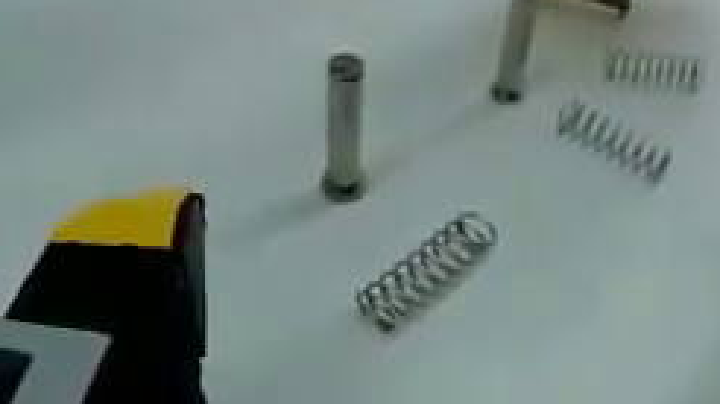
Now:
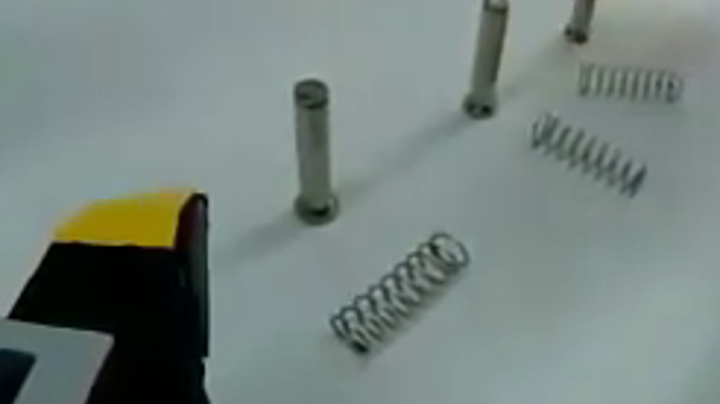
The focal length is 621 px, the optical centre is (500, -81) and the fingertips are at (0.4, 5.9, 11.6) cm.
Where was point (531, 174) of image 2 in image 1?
[556, 159]
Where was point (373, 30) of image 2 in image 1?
[396, 17]
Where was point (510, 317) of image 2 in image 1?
[531, 301]
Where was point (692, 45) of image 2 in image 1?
[714, 35]
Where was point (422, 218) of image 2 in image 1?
[450, 196]
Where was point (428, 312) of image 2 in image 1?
[453, 291]
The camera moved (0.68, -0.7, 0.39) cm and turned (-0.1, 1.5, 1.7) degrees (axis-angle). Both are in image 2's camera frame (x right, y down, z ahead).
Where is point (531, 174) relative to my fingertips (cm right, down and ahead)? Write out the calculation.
In image 1: (556, 159)
Lens distortion: too large to triangulate
Depth ≈ 24.4 cm
Right of the camera ≈ 1.3 cm
Down from the camera ≈ 10.7 cm
Offset = (right, down, depth) - fingertips = (1.3, 10.7, 24.4) - (0.4, 5.9, 11.6) = (0.9, 4.8, 12.8) cm
Would the fingertips close on that exact spot? no
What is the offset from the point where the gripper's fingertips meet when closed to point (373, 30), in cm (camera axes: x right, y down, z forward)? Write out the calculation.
In image 1: (396, 17)
Lens distortion: too large to triangulate
Depth ≈ 33.3 cm
Right of the camera ≈ -7.0 cm
Down from the camera ≈ 6.1 cm
Offset = (right, down, depth) - fingertips = (-7.0, 6.1, 33.3) - (0.4, 5.9, 11.6) = (-7.4, 0.2, 21.7) cm
Would the fingertips close on that exact spot? no
